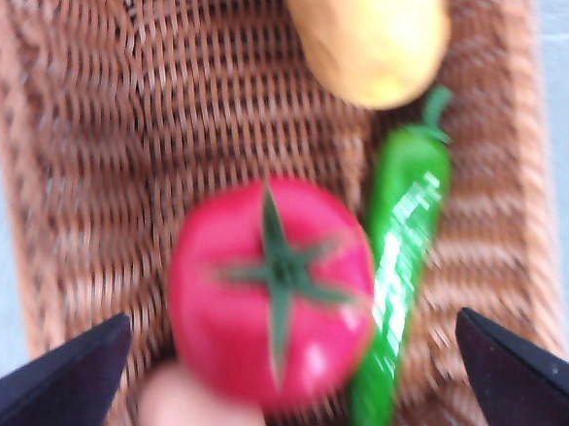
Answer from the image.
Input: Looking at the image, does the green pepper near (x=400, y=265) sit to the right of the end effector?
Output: Yes
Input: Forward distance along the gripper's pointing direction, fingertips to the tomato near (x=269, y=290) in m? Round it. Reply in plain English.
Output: Estimated 0.02 m.
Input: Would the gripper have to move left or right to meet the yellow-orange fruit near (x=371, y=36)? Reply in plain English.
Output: Right, no doubt.
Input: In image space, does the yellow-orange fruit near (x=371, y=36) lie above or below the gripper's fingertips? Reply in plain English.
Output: The yellow-orange fruit near (x=371, y=36) appears above the gripper's fingertips in the camera image.
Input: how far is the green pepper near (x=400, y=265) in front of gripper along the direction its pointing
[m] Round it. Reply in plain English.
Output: 0.07 m in the pointing direction.
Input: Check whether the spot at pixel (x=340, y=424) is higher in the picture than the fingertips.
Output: No.
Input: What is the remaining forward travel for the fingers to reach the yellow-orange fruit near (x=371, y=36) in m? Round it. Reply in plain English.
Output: Approx. 0.08 m.
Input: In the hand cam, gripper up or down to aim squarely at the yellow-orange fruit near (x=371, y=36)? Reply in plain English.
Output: I'd say up.
